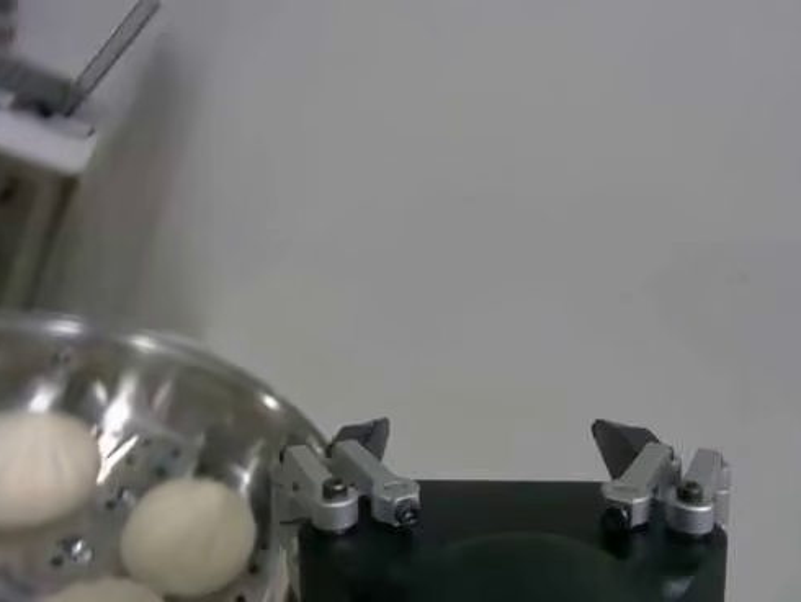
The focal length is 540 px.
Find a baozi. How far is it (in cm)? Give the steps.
Location: (22, 463)
Endpoints: (20, 411), (20, 527)
Size in pixels = 527 - 411 = 116 px
Real size ≈ 6.6 cm
Depth = focal length · real size / size in pixels = 540 · 6.6 / 116 = 30.7 cm
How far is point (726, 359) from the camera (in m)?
0.402
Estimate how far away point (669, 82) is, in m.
0.463
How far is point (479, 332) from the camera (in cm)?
54.8
